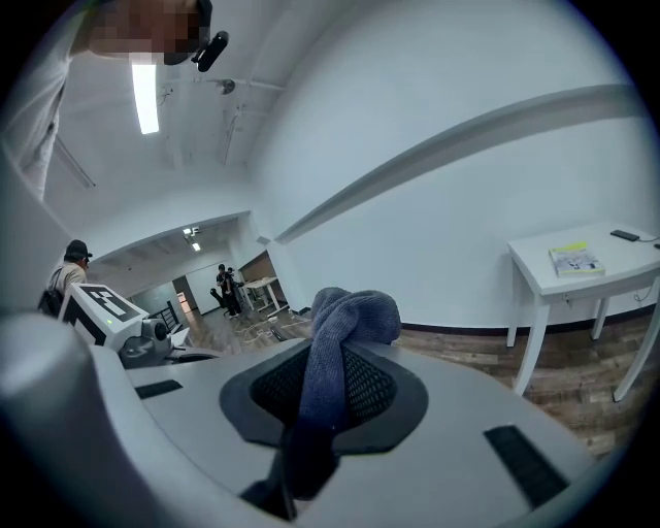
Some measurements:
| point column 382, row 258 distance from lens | 55.4 in |
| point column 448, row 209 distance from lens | 34.3 in |
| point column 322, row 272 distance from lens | 85.1 in |
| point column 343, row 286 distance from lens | 76.1 in |
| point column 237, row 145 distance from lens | 78.6 in |
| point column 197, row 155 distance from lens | 75.0 in |
